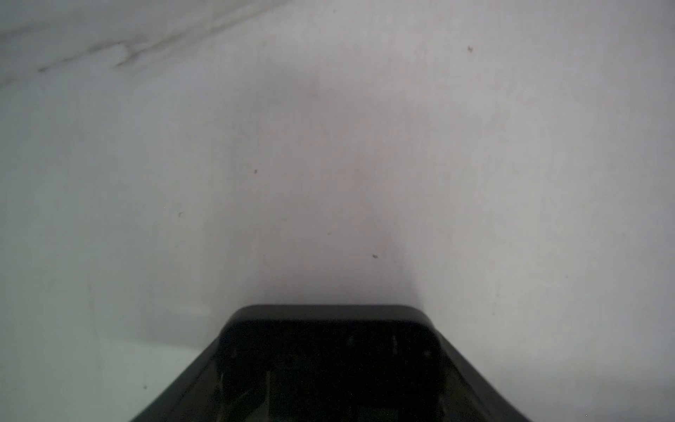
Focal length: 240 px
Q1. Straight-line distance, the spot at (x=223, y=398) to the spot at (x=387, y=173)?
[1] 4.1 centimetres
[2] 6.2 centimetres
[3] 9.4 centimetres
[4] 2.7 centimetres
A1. [3] 9.4 centimetres

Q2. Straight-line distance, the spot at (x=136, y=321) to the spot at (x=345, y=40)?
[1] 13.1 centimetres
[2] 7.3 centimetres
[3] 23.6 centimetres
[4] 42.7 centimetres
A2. [1] 13.1 centimetres

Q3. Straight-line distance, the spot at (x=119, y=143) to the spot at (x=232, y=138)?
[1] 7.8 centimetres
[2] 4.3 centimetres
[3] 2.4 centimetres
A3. [2] 4.3 centimetres

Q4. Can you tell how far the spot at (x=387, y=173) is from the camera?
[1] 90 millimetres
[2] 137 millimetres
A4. [1] 90 millimetres

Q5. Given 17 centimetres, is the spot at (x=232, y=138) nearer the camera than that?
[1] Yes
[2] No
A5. [1] Yes

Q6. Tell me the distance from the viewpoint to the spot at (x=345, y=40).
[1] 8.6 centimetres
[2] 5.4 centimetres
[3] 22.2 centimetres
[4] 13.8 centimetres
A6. [1] 8.6 centimetres

